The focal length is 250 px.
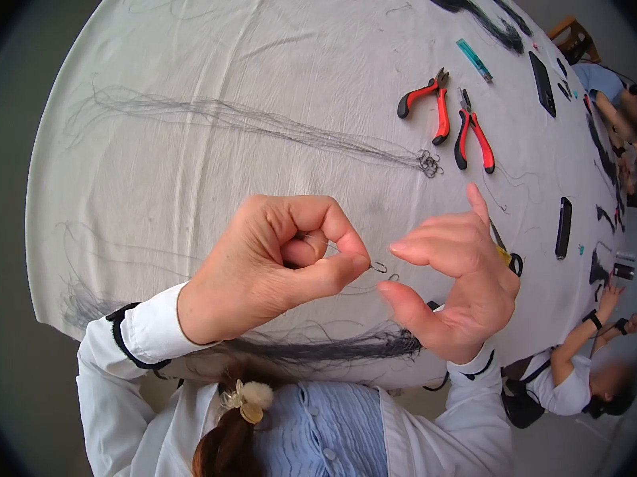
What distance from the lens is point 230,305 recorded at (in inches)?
4.26

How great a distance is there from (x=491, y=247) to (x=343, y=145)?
0.176 m

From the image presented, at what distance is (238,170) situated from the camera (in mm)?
224

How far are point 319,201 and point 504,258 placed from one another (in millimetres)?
325

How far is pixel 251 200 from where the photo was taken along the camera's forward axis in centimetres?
12.3

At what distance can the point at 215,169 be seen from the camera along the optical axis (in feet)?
0.718

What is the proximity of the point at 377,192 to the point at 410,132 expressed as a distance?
0.281 feet

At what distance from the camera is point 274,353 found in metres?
0.251

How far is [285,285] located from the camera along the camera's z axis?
0.368 feet

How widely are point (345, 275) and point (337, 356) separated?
0.189 metres

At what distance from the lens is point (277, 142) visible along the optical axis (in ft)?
0.739

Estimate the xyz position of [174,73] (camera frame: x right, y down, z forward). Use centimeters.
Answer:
(-16.3, -18.6, 19.1)

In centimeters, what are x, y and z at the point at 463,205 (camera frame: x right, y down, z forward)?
(18.6, -4.3, 27.3)

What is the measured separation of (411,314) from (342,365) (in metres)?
0.189

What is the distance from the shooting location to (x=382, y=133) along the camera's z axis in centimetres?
24.4

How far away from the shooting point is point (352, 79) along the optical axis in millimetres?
229

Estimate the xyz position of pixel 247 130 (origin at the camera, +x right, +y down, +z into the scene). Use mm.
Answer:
(-70, -107, 219)
